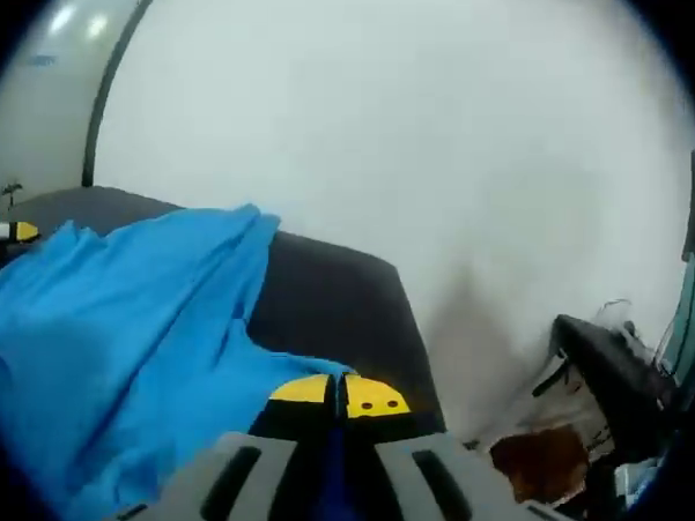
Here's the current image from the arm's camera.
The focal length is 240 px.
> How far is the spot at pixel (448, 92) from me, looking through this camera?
Approximately 0.425 m.
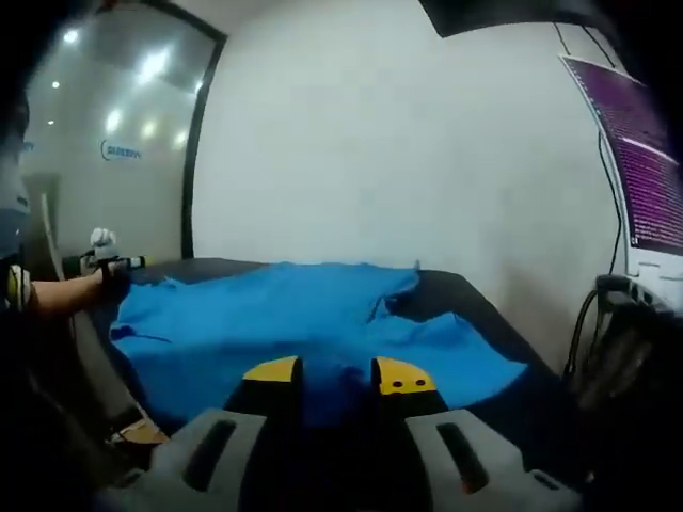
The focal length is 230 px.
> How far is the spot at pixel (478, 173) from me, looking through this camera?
Approximately 0.415 m.
